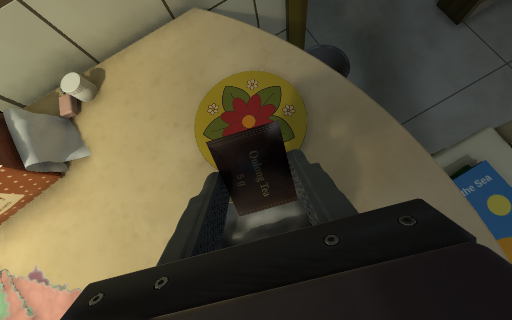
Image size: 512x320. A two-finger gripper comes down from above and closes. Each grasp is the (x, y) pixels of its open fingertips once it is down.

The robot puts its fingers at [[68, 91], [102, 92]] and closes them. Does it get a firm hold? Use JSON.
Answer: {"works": true}

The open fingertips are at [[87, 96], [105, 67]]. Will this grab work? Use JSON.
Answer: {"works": false, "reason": "finger_hits_object"}

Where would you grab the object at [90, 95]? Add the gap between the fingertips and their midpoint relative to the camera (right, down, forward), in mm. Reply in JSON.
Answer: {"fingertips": [[72, 100], [97, 82]], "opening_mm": 47, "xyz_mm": [-270, -108, 373]}

